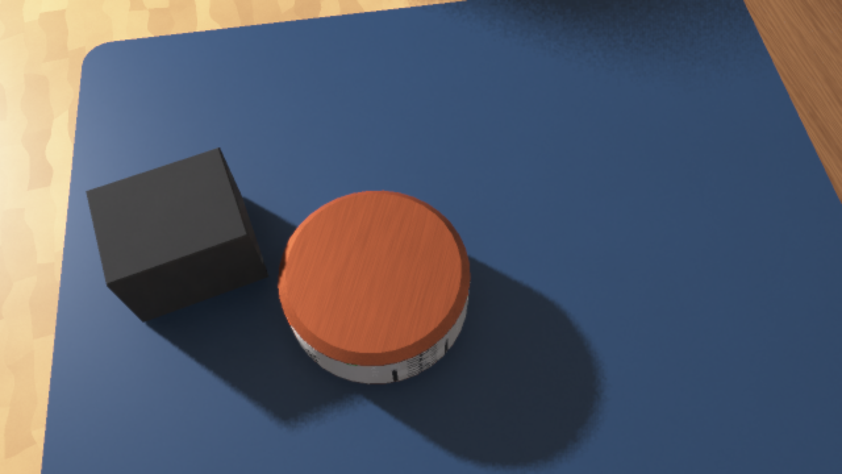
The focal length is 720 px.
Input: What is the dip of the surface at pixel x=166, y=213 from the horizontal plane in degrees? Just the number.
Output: 0
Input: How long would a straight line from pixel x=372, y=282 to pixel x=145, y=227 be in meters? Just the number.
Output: 0.103
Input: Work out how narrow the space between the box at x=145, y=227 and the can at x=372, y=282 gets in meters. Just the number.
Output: 0.013
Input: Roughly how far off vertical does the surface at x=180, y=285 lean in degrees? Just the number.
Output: 0
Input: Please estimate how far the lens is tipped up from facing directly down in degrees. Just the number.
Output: 28
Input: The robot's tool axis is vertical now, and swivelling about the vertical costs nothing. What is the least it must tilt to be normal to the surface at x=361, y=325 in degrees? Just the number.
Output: 0
